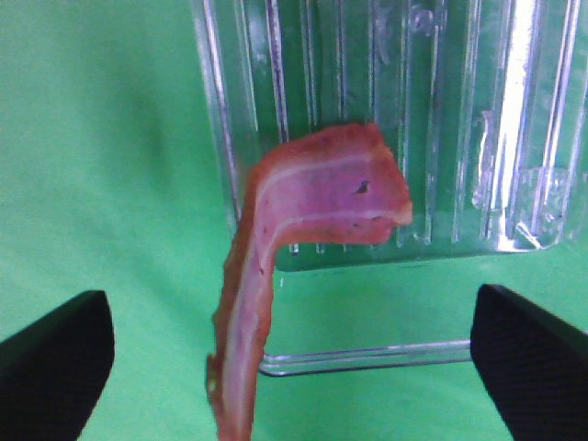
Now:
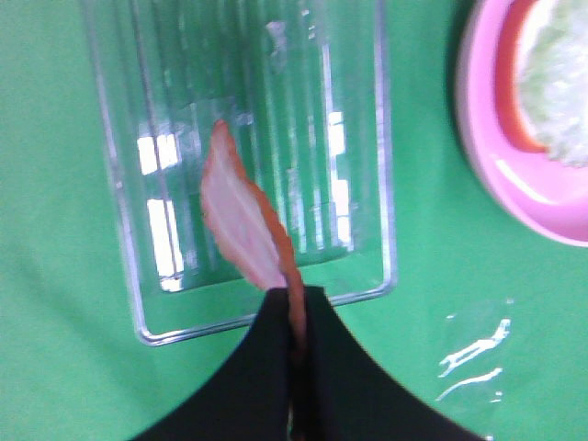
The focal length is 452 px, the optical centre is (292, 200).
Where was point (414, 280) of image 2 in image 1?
out of view
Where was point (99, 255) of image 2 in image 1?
[194, 217]
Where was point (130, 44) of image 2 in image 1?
out of view
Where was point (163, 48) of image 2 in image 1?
out of view
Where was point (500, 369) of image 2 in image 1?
out of view
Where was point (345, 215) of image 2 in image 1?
[562, 188]
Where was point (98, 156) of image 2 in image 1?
[195, 74]
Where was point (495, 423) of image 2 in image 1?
out of view
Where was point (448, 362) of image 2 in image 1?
out of view
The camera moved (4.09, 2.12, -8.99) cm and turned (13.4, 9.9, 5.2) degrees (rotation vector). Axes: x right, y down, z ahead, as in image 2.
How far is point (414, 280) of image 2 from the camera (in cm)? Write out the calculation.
Same point in image 1: out of view, so can't triangulate
Estimated depth ≈ 30.2 cm
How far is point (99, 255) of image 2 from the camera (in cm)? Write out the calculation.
Same point in image 1: (194, 217)
Lens distortion: small
With the camera's turn undone = (194, 217) rotated by (-13.4, -9.9, -5.2) degrees = (109, 344)
Shift in y = 344 - 255 = 89 px
Pixels from centre = 344 - 200 = 144 px
Depth = (focal length * move down - pixels from centre * move ahead) / shift = (452 * 2.12 - 144 * (-8.99)) / 89 = (958.24 - (-1294.56)) / 89 = 2252.8 / 89 = 25.3 cm
